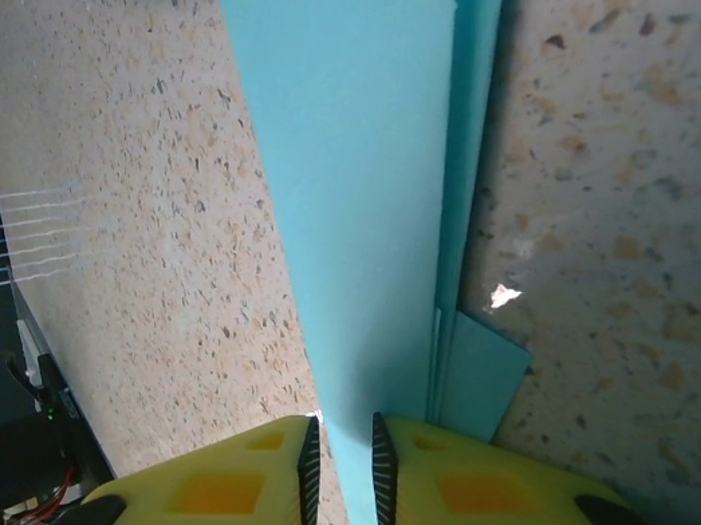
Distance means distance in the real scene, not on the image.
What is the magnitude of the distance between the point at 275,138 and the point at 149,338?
146mm

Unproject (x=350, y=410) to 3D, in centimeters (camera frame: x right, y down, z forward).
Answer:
(0.0, 2.9, 10.3)

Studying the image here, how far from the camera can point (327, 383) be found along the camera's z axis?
0.107 meters

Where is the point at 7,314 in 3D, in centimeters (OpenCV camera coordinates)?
(-43.6, 6.6, 65.4)

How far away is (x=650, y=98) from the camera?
0.054 meters

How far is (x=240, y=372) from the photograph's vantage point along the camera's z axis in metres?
0.150

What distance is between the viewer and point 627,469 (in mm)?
65

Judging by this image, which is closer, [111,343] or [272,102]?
[272,102]

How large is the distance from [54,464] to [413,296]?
42.8 centimetres

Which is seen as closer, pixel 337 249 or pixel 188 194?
pixel 337 249

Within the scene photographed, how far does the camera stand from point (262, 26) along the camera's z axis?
93 mm

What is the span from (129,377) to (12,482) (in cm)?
21.9

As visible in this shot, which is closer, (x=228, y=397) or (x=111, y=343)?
(x=228, y=397)

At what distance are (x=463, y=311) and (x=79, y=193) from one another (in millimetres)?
241

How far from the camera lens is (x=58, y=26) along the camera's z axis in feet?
0.738

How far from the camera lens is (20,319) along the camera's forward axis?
0.646 m

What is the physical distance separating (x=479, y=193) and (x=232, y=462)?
0.164ft

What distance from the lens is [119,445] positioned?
31.7 cm

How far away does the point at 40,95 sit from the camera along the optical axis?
11.26 inches

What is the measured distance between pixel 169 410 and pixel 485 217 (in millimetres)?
183

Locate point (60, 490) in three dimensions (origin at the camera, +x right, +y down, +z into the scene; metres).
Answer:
(-0.228, 0.180, 0.410)

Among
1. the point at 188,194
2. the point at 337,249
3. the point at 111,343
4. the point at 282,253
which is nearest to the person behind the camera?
the point at 337,249

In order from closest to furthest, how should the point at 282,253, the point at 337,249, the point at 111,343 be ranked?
1. the point at 337,249
2. the point at 282,253
3. the point at 111,343
